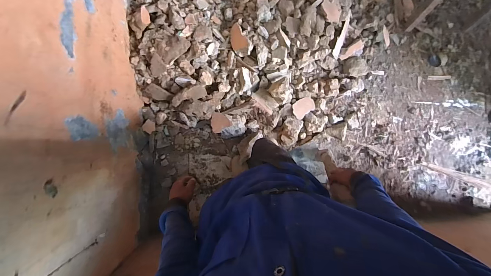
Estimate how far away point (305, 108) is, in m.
1.409
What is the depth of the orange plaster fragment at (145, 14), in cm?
116.5
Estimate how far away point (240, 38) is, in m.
1.252
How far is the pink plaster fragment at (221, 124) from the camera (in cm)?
131.7
